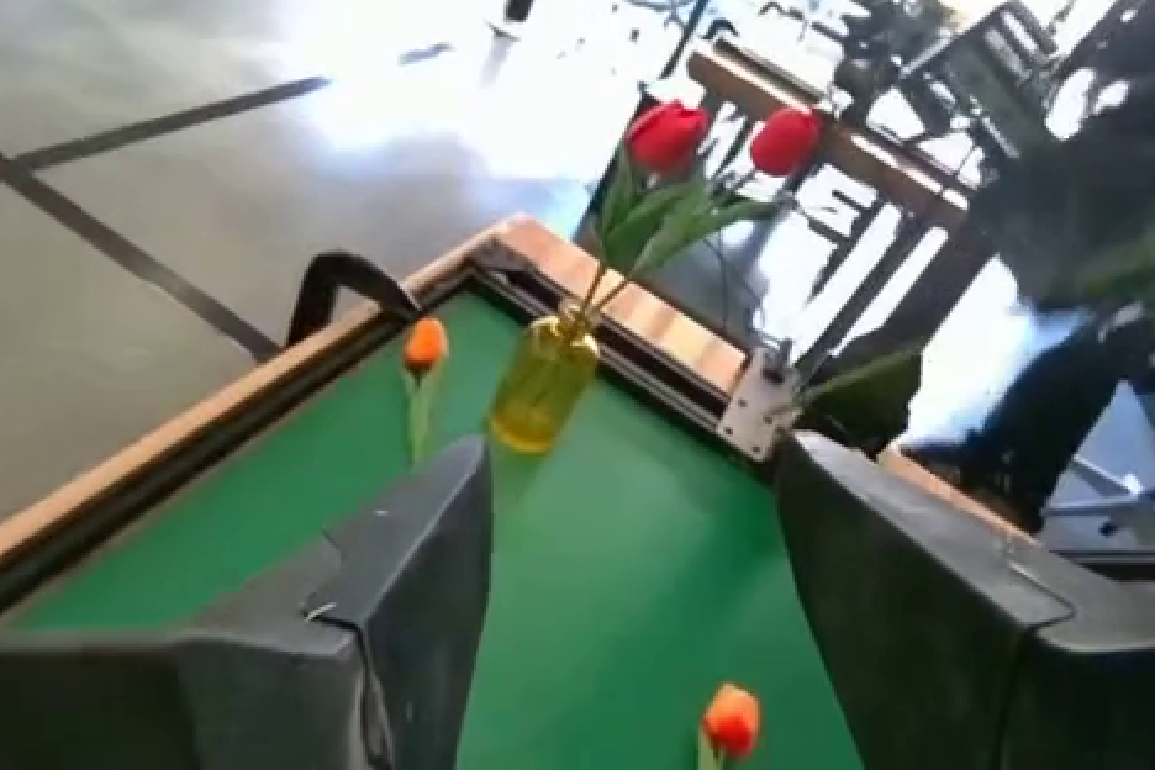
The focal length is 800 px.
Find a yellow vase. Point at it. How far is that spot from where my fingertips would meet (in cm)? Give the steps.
Where the fingertips would meet: pixel (637, 473), depth: about 11.0 cm
Yellow vase: pixel (551, 371), depth: about 61.3 cm
Forward = object depth - fingertip depth = 61.3 - 11.0 = 50.3 cm
Right of the fingertips: about -1.9 cm
Down from the fingertips: about 1.0 cm
Total distance = sqrt(forward^2 + right^2 + down^2) = sqrt(50.3^2 + (-1.9)^2 + 1.0^2) = 50.3 cm
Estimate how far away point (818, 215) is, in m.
3.27
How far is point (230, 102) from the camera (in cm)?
253.3
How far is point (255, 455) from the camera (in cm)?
55.0
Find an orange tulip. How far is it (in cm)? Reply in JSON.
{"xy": [734, 709], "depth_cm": 50.5}
